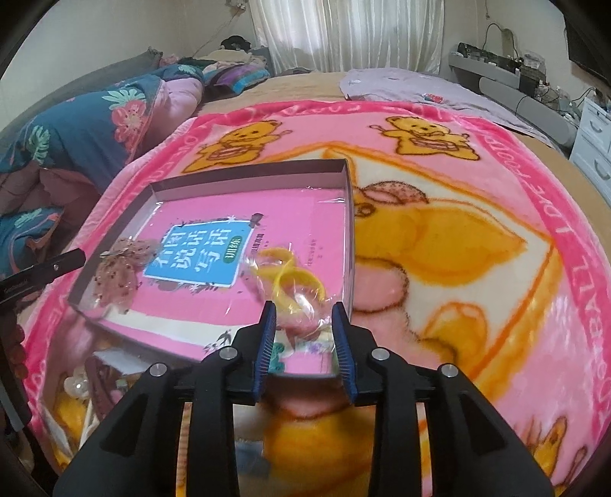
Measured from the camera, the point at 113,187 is 0.375 meters away.
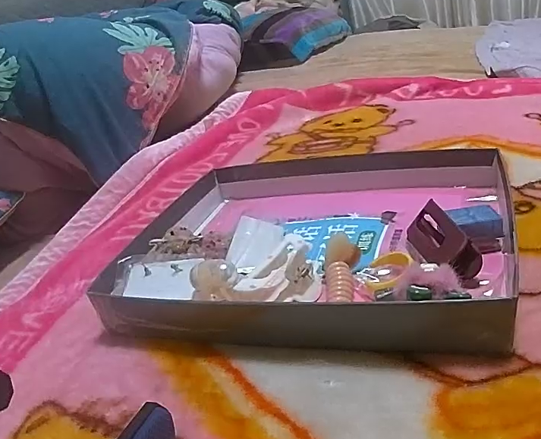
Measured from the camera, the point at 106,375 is 0.303 meters away.
